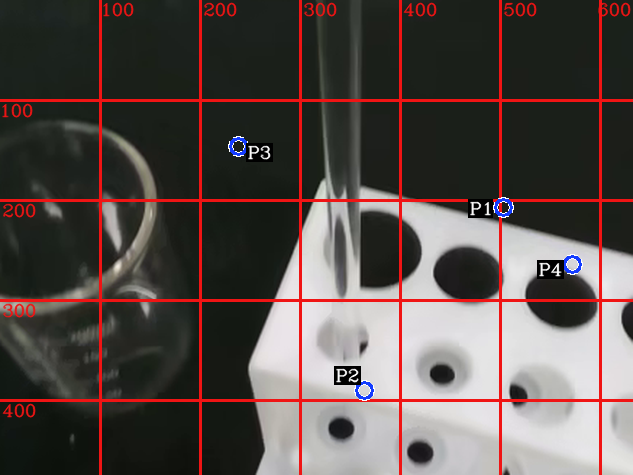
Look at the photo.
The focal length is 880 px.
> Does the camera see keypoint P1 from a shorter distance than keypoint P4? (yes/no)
No.
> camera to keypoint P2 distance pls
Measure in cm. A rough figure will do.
25cm.
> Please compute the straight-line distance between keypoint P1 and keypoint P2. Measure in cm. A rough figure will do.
16cm.
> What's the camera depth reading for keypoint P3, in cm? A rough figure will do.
40cm.
